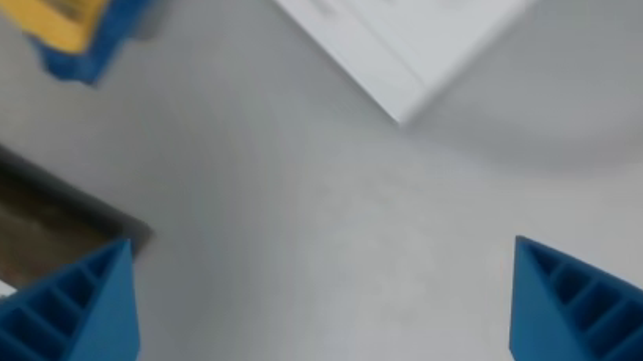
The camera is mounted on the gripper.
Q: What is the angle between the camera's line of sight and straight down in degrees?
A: Approximately 20°.
